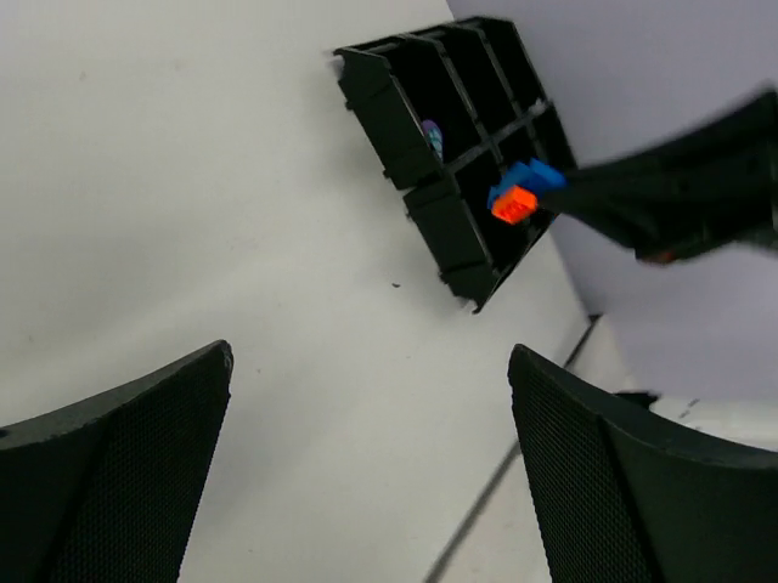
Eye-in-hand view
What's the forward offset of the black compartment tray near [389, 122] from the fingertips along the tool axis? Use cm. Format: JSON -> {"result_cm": 41.2}
